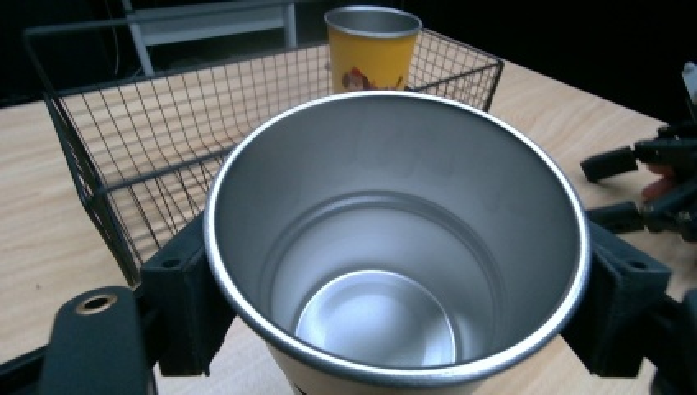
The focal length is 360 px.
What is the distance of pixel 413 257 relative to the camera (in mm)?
126

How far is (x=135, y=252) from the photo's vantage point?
0.813ft

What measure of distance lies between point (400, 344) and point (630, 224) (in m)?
0.240

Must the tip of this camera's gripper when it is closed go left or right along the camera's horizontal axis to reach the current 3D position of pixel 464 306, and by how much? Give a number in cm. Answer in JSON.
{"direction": "right", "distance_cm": 2.6}

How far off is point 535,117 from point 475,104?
0.236 ft

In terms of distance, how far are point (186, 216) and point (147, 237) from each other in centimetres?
3.2

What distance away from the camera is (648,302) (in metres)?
0.063

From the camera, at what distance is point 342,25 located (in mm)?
335

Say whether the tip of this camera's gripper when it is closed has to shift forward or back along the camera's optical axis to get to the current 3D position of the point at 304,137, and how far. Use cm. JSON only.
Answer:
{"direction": "back", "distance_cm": 2.4}

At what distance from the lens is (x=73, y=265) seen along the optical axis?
24.2 cm

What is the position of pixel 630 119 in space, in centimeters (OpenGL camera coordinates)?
(35.5, 9.9, -44.6)

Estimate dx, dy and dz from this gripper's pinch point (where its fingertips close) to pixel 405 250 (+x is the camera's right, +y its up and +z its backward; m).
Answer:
(0.010, -0.011, -0.013)

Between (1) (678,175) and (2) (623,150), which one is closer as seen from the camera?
(1) (678,175)

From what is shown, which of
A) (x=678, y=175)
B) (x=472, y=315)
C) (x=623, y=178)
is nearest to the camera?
(x=472, y=315)

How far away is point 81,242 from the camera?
0.257m

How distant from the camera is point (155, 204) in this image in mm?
288

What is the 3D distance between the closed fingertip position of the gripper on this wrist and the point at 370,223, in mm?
7

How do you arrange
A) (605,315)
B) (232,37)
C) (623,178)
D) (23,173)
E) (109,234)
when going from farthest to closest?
(232,37), (623,178), (23,173), (109,234), (605,315)

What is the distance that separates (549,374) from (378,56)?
0.251 m

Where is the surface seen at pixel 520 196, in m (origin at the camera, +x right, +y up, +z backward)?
(0.040, 0.000, -0.083)

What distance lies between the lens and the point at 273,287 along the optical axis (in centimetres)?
9.8

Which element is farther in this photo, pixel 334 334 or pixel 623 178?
pixel 623 178

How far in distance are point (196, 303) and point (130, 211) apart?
259mm

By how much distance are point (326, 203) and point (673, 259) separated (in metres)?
0.312

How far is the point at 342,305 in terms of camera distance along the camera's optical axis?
12.7 cm

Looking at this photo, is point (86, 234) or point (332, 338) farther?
point (86, 234)

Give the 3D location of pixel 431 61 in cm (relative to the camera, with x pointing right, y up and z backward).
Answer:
(12.8, 21.1, -55.1)
